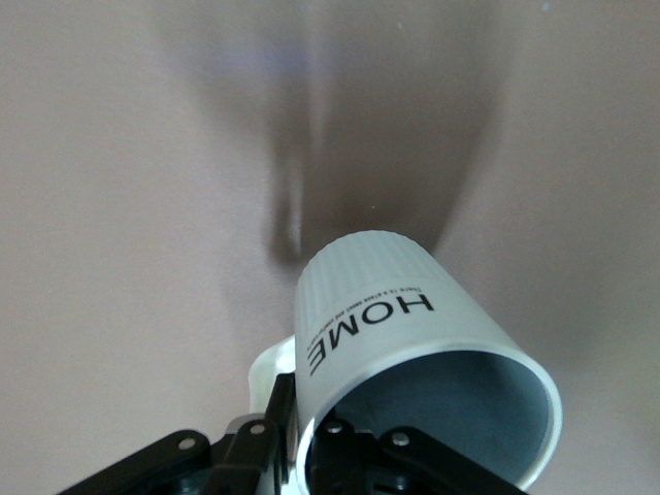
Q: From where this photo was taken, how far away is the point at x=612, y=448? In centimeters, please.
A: 31.6 cm
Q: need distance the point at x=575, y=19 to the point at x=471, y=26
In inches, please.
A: 1.7 in
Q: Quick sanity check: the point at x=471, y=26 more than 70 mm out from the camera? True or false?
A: true
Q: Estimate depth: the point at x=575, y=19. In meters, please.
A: 0.164 m
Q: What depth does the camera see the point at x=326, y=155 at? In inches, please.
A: 7.4 in
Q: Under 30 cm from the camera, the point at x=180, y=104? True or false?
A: true
